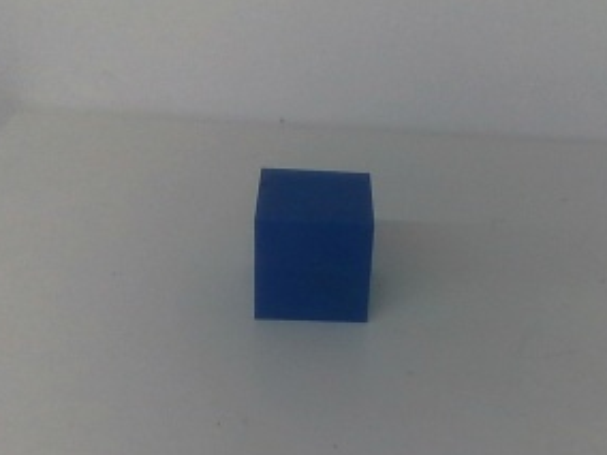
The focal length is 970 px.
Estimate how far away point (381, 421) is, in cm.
38.0
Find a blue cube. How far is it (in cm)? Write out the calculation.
Location: (315, 248)
Endpoints: (311, 319), (316, 171)
Span in the image = √((316 - 311)² + (319 - 171)²) = 148 px
Actual span ≈ 6.8 cm
Depth = focal length · actual span / span in the image = 970 · 6.8 / 148 = 44.6 cm
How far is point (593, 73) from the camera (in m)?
0.613
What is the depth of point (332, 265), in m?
0.420
